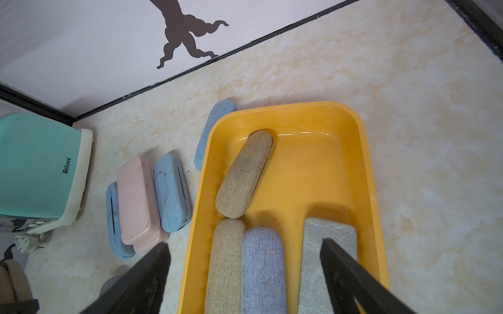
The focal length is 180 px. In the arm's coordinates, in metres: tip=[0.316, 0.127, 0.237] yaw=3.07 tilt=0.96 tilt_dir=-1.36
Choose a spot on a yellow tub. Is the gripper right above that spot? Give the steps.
Yellow tub: pixel (312, 177)
Going straight down, the gripper lands at: (297, 246)
Gap right in the image ≈ 0.038 m
Gap up in the image ≈ 0.104 m
Image right, in the arm's axes = (cos(yaw), sin(yaw)) = (cos(3.07), sin(3.07)) = (-0.997, 0.072)
Image up, in the arm's axes = (-sin(yaw), cos(yaw)) = (-0.072, -0.997)
Move = gap right × image right + gap up × image up = 0.038 × (-0.997, 0.072) + 0.104 × (-0.072, -0.997) = (-0.045, -0.101) m
Goal = tip + move = (0.316, 0.127) + (-0.045, -0.101) = (0.271, 0.026) m
Distance to move = √((-0.045)² + (-0.101)²) = 0.111 m
Lined up (within 0.02 m)? 0.111 ≥ 0.02, so no
